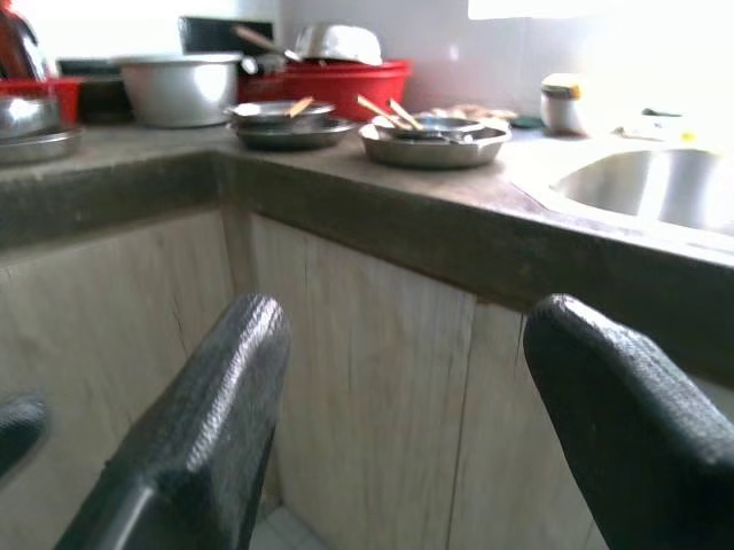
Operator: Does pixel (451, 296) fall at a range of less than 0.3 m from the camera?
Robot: no
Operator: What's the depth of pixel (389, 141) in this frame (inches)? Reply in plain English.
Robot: The estimated depth of pixel (389, 141) from the camera is 20.1 in.
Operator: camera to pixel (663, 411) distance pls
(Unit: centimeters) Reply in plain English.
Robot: Measured from the camera, pixel (663, 411) is 6.2 cm away.
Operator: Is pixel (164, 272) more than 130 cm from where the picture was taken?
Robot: no
